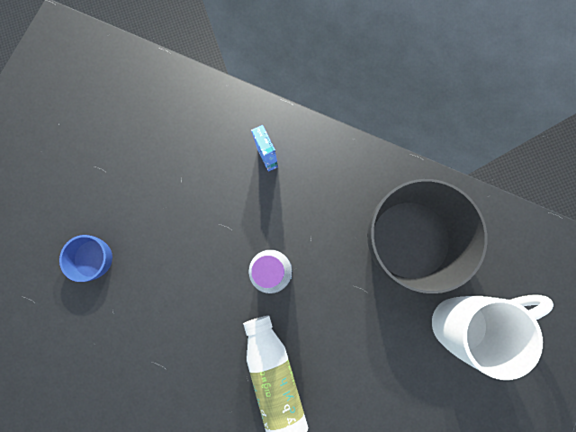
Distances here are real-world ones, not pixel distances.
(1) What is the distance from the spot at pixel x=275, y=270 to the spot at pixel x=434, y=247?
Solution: 211mm
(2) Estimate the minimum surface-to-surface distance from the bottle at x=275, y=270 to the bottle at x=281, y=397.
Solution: 28mm
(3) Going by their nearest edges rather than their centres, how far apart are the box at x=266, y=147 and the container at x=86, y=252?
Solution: 213mm
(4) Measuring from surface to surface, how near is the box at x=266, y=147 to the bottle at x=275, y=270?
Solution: 102mm
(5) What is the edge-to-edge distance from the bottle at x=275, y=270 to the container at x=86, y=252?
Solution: 174mm
